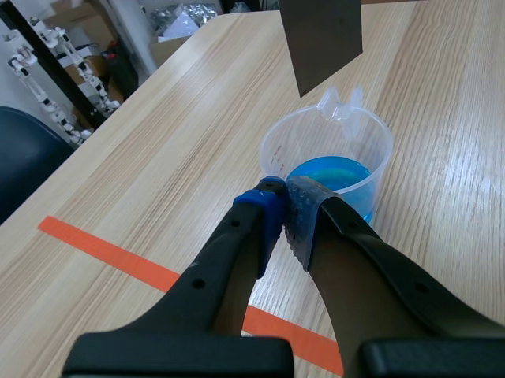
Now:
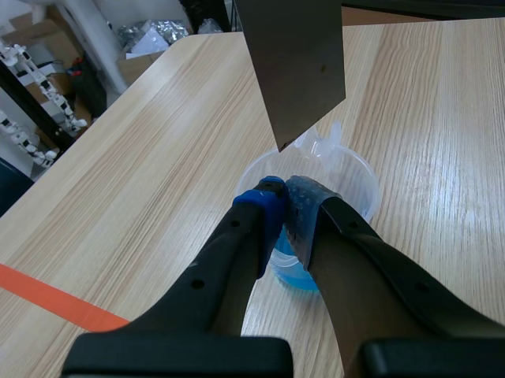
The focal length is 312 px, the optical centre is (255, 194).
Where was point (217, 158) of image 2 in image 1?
[244, 128]
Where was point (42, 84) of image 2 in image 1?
[79, 66]
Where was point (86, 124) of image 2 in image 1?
[118, 105]
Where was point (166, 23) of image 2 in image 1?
[198, 6]
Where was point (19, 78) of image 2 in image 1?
[59, 60]
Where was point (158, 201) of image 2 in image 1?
[188, 165]
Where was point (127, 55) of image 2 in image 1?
[159, 38]
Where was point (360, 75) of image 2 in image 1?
[388, 52]
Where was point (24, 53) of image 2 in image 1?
[64, 36]
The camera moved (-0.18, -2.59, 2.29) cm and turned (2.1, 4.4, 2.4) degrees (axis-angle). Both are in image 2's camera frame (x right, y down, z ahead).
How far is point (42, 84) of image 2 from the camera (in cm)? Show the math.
Match in image 1: (79, 66)
Lens distortion: small
With the camera's turn undone = (79, 66) rotated by (-2.1, -4.4, -2.4) degrees = (43, 82)
Parallax in y = 82 − 84 = -2 px, too small to triangulate
Estimated depth ≈ 163.0 cm
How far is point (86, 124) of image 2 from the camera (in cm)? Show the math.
Match in image 1: (118, 105)
Lens distortion: small
With the camera's turn undone = (118, 105) rotated by (-2.1, -4.4, -2.4) degrees = (86, 121)
Parallax in y = 121 − 124 = -3 px, too small to triangulate
Estimated depth ≈ 187.1 cm
